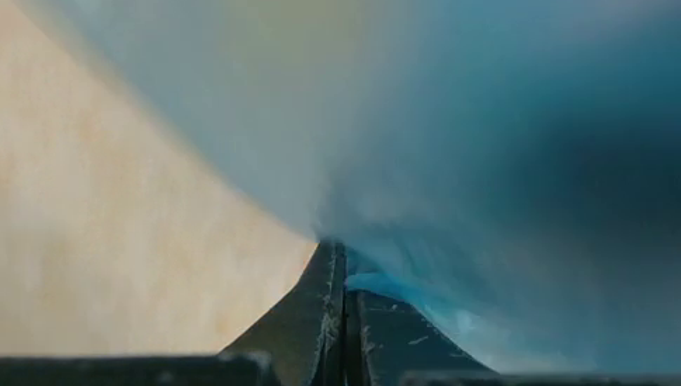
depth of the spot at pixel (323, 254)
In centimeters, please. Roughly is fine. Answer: 13 centimeters
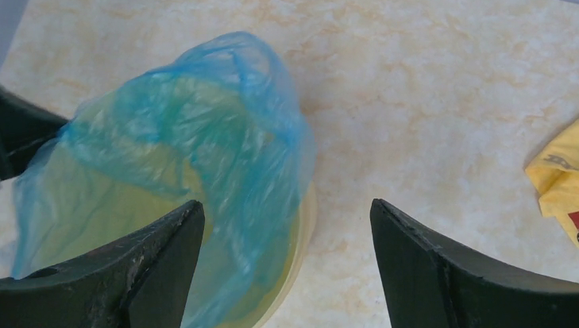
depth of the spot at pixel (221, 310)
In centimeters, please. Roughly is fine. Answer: 26 centimeters
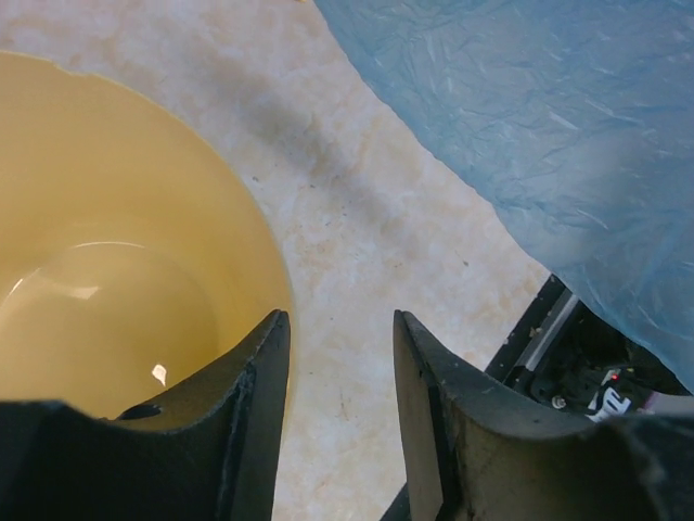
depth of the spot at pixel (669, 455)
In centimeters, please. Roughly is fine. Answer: 3 centimeters
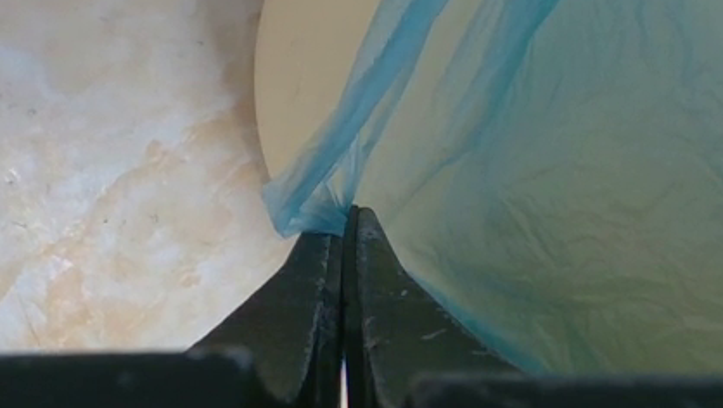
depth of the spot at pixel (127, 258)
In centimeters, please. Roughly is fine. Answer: 27 centimeters
